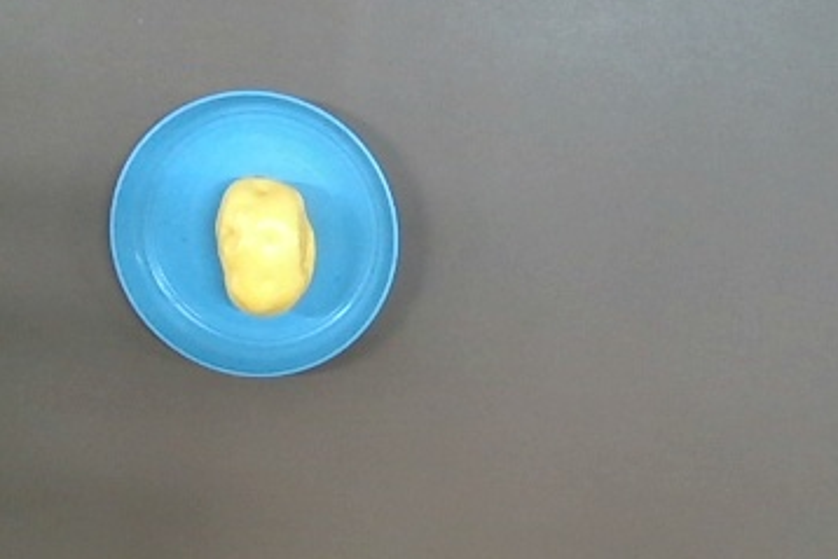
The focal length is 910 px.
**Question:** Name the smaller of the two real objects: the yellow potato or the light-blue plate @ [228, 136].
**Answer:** The yellow potato

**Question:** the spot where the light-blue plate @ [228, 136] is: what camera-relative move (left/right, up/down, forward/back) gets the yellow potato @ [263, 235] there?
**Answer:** 0.030 meters left; 0.069 meters up; 0.036 meters forward

